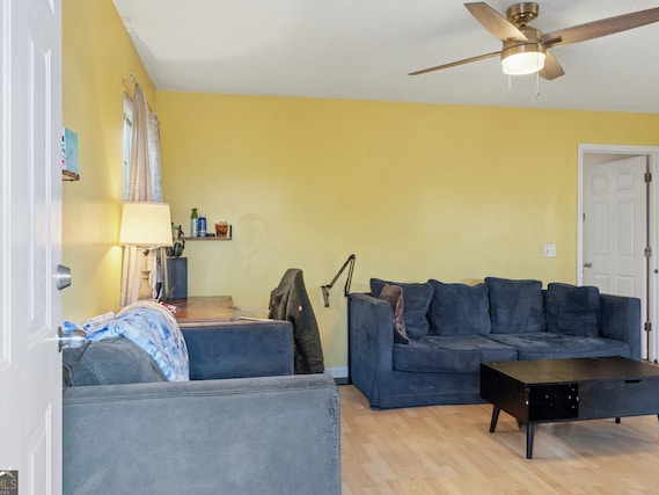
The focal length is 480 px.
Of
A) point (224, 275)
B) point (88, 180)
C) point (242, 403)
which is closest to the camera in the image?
point (242, 403)

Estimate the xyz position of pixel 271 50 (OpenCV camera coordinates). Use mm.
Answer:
(-398, -1350, 3294)

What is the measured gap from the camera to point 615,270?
5.31 m

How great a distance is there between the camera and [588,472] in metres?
2.54

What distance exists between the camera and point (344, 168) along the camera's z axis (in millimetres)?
4436

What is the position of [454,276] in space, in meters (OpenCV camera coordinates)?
(1.20, 0.28, 4.67)

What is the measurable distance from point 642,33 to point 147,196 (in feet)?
10.6

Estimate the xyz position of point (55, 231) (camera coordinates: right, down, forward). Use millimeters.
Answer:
(-599, -35, 1033)

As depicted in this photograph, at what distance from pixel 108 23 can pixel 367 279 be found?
2.90m

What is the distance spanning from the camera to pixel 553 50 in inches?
133

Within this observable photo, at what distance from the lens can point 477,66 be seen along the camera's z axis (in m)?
3.65

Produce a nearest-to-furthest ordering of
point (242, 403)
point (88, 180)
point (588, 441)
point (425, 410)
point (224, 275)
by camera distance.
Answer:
point (242, 403) → point (88, 180) → point (588, 441) → point (425, 410) → point (224, 275)

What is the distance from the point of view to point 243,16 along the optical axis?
2802 millimetres

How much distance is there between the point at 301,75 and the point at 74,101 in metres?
2.18

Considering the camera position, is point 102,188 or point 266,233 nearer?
point 102,188

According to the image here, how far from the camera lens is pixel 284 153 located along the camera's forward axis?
4.32m

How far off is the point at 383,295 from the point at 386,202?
1005 mm

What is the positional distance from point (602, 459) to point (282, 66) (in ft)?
10.7

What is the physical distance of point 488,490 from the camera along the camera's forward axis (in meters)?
2.33

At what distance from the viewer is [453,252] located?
4.66 meters

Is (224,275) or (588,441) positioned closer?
(588,441)

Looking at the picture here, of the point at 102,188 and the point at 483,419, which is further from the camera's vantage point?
the point at 483,419

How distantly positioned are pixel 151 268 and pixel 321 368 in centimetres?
136
